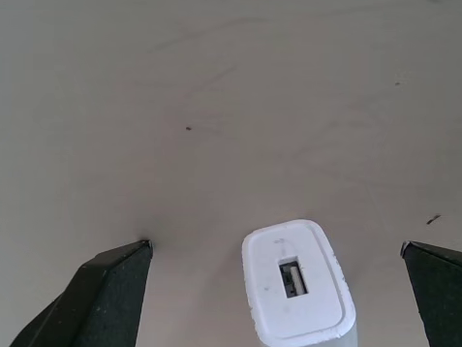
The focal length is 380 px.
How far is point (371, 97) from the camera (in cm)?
8.8
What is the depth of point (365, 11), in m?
0.076
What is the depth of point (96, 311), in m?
0.067
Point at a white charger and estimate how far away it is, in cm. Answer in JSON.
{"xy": [302, 317], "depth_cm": 8.6}
